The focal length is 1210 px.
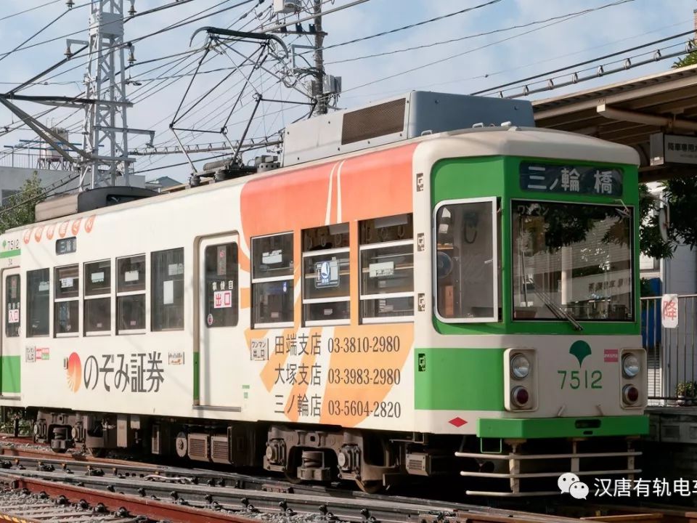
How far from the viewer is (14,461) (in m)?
15.0

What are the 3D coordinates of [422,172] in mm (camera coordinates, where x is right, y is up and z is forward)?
(627, 750, 10158)

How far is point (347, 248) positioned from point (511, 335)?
1.83 m

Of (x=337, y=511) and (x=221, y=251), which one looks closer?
(x=337, y=511)

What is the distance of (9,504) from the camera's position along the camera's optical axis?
11.5 m

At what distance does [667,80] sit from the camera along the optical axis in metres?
12.2

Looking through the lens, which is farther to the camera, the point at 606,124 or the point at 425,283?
the point at 606,124

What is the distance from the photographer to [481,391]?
9824 millimetres

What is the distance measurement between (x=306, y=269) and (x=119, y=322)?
383cm

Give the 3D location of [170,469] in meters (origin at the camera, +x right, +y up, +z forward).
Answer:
(-1.96, -2.30, 13.31)

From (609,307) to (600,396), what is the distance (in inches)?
30.8

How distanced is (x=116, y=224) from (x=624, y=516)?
748cm

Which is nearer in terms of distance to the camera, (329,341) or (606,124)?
(329,341)

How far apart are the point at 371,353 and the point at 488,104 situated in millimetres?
2863

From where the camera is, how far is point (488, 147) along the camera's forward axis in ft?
32.9

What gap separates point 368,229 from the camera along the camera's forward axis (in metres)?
10.7

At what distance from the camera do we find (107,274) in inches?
576

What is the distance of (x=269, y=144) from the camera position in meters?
18.7

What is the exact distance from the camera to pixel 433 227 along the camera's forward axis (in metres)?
10.0

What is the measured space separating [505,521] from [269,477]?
16.2 ft

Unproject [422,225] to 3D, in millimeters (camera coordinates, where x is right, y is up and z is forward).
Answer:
(621, 300, 10057)
